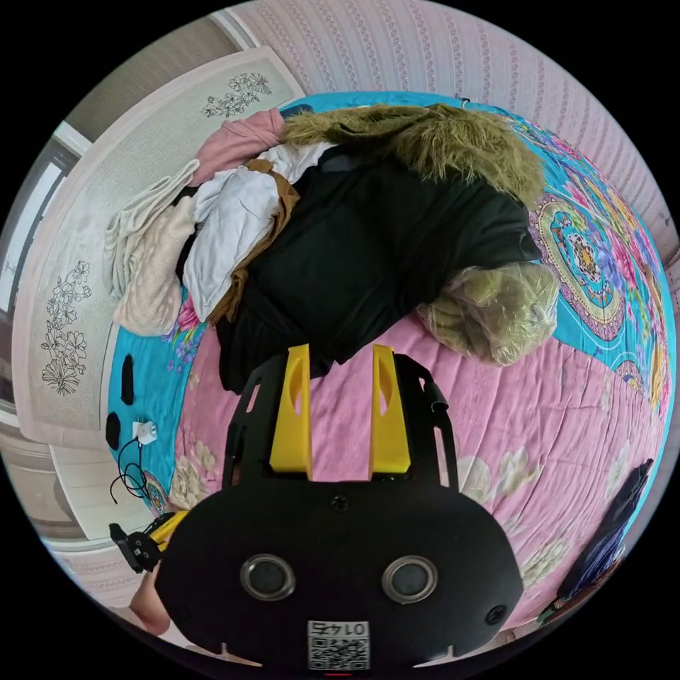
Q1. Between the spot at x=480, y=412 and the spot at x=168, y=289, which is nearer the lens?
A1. The spot at x=480, y=412.

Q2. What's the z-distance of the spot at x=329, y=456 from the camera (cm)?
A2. ~23 cm.

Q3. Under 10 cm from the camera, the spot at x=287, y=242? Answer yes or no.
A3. No.

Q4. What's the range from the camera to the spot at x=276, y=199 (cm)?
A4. ~23 cm.

